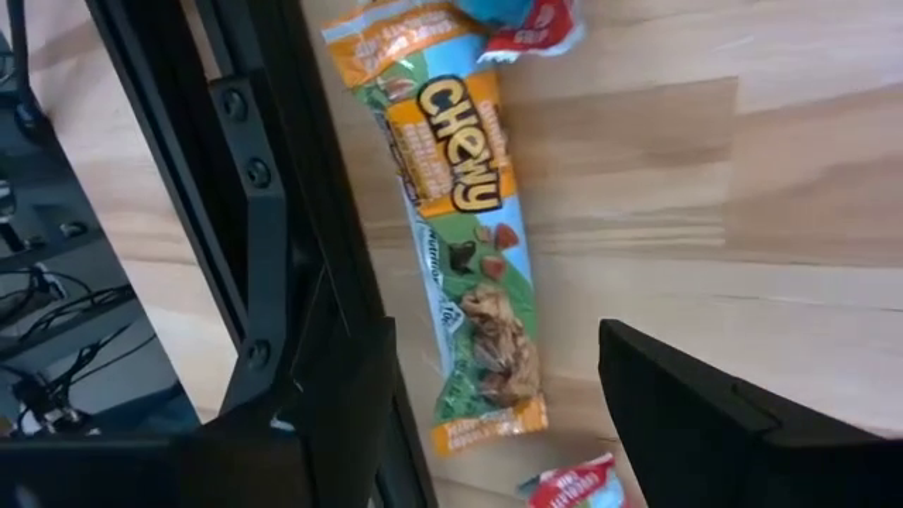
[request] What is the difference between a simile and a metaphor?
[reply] A simile compares two things using a word such as "like" or "as", whereas a metaphor describes one thing as though it were another.
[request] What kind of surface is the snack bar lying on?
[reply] A light wooden surface.
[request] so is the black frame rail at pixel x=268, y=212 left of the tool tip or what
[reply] yes
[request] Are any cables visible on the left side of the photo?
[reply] Yes, dark cables are visible.
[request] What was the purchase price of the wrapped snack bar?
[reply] The photo does not show its price.
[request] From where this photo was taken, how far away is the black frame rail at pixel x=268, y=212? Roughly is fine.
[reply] about 5 inches
